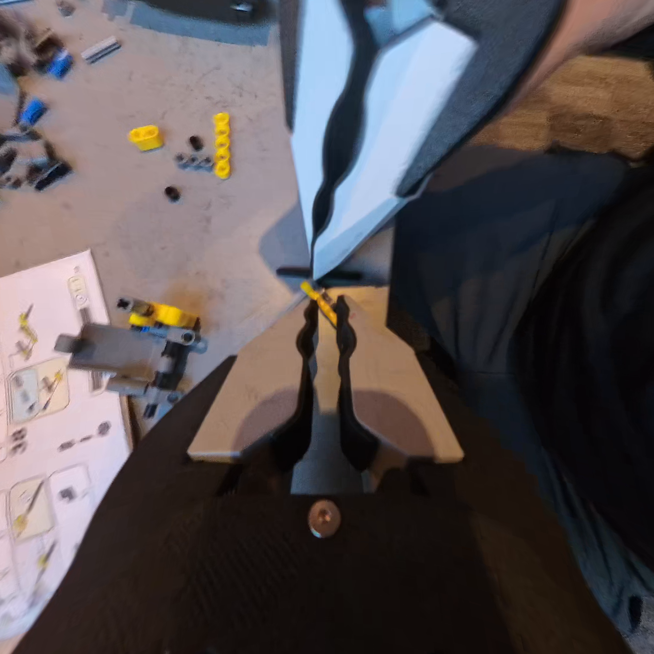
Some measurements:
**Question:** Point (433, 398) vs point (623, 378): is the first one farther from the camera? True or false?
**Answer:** False

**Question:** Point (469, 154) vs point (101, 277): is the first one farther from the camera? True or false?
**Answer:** True

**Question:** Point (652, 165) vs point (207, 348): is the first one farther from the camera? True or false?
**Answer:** True

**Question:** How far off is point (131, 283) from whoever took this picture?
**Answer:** Roughly 6.1 in

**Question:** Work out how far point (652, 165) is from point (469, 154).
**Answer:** Roughly 6.7 in

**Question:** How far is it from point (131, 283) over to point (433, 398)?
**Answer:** Roughly 6.6 in

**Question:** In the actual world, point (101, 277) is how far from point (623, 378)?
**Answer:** Roughly 12.9 in

